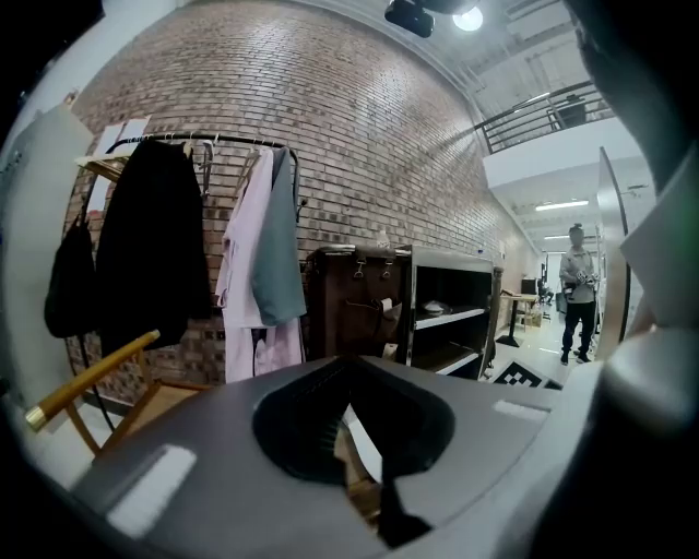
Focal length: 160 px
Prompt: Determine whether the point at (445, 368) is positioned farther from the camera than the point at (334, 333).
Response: yes

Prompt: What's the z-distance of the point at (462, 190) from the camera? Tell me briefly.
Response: The estimated depth of the point at (462, 190) from the camera is 161.5 cm.

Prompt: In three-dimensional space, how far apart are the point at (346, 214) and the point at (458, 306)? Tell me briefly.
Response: The distance separating the point at (346, 214) and the point at (458, 306) is roughly 92.9 cm.

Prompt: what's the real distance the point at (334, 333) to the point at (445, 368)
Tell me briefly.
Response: The estimated distance from the point at (445, 368) to the point at (334, 333) is 67.2 cm.

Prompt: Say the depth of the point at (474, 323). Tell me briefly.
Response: Looking through the camera, the point at (474, 323) is about 98.0 cm away.

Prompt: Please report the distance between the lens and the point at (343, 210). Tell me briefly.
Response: Measured from the camera, the point at (343, 210) is 94.0 cm away.

